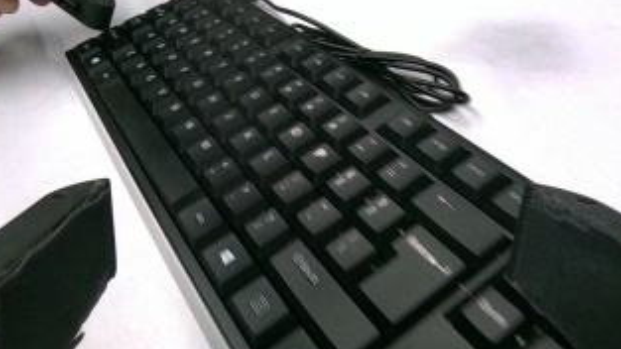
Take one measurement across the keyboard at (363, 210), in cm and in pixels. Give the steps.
Real size ≈ 12.8 cm
Endpoints: (203, 302), (477, 146)
Size in pixels = sqrt((477 - 203)^2 + (302 - 146)^2) = 315 px
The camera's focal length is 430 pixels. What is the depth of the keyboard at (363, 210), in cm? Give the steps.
Distance = focal length * real size / size in pixels = 430 * 12.8 / 315 = 17.5 cm
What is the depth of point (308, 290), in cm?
15.2
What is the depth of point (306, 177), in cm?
19.0
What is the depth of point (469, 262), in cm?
14.9
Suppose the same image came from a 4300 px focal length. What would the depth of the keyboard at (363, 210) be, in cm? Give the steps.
Distance = focal length * real size / size in pixels = 4300 * 12.8 / 315 = 174.7 cm
